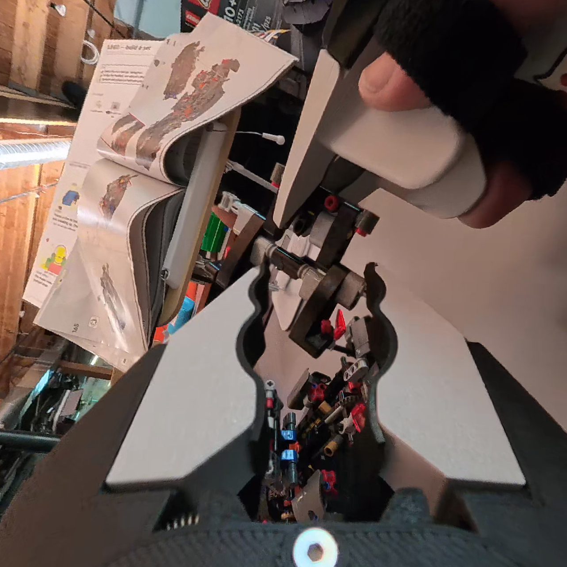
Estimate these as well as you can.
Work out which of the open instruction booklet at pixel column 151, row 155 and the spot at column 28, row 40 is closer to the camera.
The open instruction booklet at pixel column 151, row 155.
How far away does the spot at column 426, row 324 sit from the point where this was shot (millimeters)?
95 millimeters.
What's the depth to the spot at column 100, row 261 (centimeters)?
50.9 centimeters.
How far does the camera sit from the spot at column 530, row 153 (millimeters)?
121 millimeters.
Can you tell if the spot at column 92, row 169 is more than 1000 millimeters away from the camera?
No.
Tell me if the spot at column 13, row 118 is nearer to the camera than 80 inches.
No.
